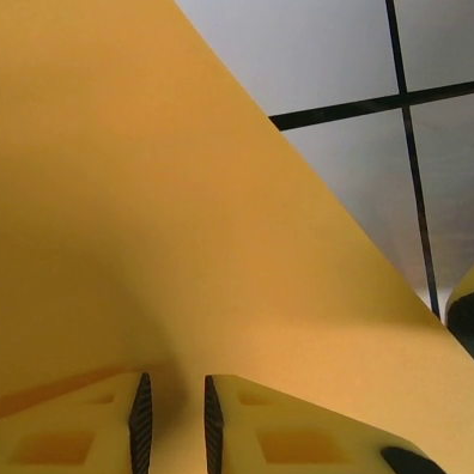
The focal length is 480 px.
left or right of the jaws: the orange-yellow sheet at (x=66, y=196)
left

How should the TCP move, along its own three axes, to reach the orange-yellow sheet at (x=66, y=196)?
2.1 cm to the left, 3.8 cm up and 1.2 cm forward

